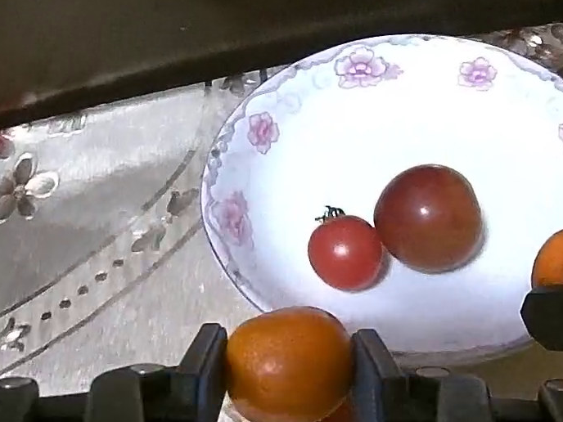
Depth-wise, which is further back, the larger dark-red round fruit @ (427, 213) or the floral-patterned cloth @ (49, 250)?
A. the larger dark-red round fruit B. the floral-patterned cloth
B

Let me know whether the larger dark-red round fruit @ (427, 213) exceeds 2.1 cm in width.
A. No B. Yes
B

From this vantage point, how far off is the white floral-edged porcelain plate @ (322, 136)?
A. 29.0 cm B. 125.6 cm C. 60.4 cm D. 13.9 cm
A

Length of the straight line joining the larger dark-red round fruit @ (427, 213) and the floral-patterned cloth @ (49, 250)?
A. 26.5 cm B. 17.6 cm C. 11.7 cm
B

